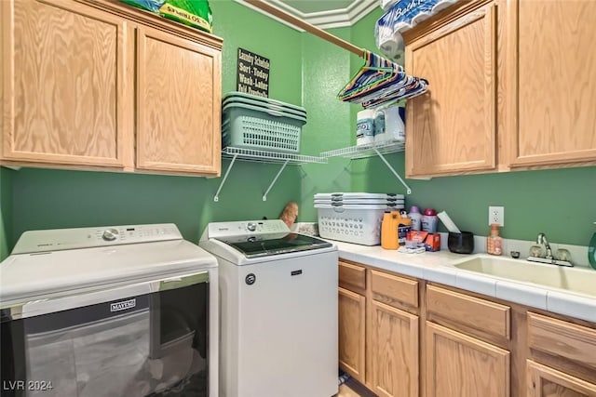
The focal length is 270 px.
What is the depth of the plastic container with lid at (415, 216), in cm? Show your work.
Endpoints: (412, 205), (418, 230)
True span ≈ 18.4 cm
Span in pixels = √((418 - 412)² + (230 - 205)²) = 26 px
Depth = focal length × true span / span in pixels = 270 × 18.4 / 26 = 191.1 cm
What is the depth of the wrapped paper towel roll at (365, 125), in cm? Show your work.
Endpoints: (366, 109), (364, 145)
True span ≈ 26.4 cm
Span in pixels = √((366 - 364)² + (145 - 109)²) = 36 px
Depth = focal length × true span / span in pixels = 270 × 26.4 / 36 = 198.0 cm
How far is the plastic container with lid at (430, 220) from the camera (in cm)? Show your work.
Endpoints: (429, 208), (429, 233)
True span ≈ 17.2 cm
Span in pixels = 233 - 208 = 25 px
Depth = focal length × true span / span in pixels = 270 × 17.2 / 25 = 185.8 cm
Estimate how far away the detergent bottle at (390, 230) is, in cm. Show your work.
Endpoints: (389, 211), (389, 249)
True span ≈ 25.9 cm
Span in pixels = 249 - 211 = 38 px
Depth = focal length × true span / span in pixels = 270 × 25.9 / 38 = 184.0 cm
